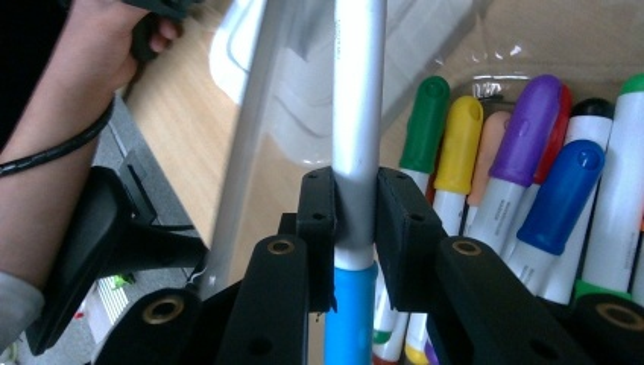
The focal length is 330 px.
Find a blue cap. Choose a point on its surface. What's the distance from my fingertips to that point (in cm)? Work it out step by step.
Where the fingertips would meet: at (347, 201), depth ≈ 11.2 cm
Blue cap: at (576, 171), depth ≈ 13.1 cm
Forward = object depth − fingertip depth = 13.1 − 11.2 = 1.9 cm
Right of the fingertips ≈ 9.3 cm
Down from the fingertips ≈ -1.1 cm
Straight-line distance = √(forward² + right² + down²) = √(1.9² + 9.3² + (-1.1)²) = 9.6 cm
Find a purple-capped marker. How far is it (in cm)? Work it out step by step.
Pixel: (524, 142)
Edge pixels: (498, 154), (534, 168)
Span in pixels = √((534 − 498)² + (168 − 154)²) = 39 px
True span ≈ 1.6 cm
Depth = focal length × true span / span in pixels = 330 × 1.6 / 39 = 13.5 cm
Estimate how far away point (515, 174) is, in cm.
13.9
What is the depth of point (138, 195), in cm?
139.3
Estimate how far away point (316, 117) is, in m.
0.23
